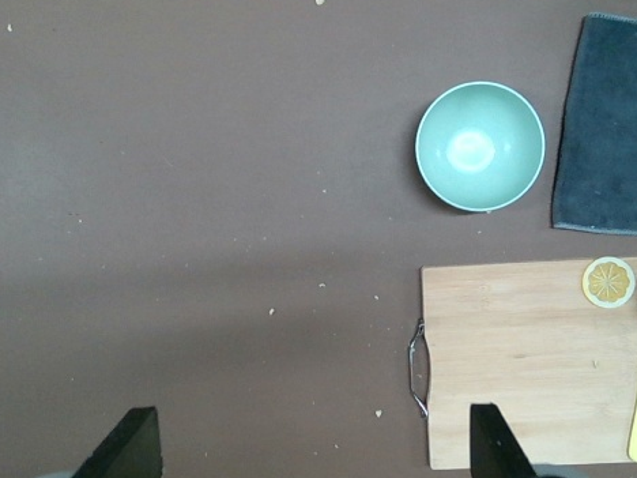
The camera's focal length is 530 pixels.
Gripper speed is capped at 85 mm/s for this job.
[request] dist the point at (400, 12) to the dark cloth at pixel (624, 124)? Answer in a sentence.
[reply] It's about 28 cm.
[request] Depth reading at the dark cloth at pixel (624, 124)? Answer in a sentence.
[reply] The depth is 56 cm.
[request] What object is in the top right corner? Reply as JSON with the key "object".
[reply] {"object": "dark blue cloth"}
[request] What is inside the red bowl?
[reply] The bowl is turquoise, and it's empty.
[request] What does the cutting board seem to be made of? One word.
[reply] Wood
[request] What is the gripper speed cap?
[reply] 85 mm/s
